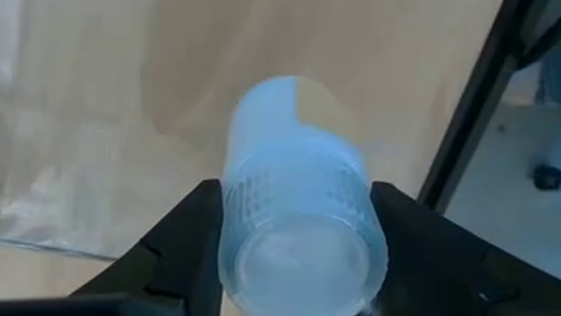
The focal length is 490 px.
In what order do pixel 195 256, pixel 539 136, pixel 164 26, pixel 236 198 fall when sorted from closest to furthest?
pixel 195 256 < pixel 236 198 < pixel 164 26 < pixel 539 136

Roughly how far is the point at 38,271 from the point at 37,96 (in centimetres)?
11.3

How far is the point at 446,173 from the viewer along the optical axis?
0.219m

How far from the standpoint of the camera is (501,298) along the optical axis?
0.203ft

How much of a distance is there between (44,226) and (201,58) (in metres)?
0.080

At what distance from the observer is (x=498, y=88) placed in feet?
0.692

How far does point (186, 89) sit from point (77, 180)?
48 mm

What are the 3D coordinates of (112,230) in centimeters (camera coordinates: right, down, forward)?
(-5.9, 2.5, 17.1)

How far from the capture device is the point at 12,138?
15.1cm

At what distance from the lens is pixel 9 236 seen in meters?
0.166

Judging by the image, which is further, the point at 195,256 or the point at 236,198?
the point at 236,198

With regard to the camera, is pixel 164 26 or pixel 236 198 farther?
pixel 164 26

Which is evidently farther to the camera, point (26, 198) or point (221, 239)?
point (26, 198)

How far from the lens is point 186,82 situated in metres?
0.152

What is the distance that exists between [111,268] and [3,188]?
0.373 feet

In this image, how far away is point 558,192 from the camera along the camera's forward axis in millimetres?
1357

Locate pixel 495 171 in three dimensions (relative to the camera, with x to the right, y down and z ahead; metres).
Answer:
(0.553, 0.033, 1.299)

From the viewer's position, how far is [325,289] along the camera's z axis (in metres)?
0.090

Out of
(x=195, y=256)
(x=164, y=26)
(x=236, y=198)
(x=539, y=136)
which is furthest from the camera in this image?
(x=539, y=136)

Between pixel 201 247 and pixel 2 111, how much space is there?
10.8cm

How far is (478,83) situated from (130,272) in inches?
7.28

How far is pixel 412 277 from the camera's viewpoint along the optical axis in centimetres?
8.1

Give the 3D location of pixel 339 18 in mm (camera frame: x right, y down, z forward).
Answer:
(18, -43, 150)
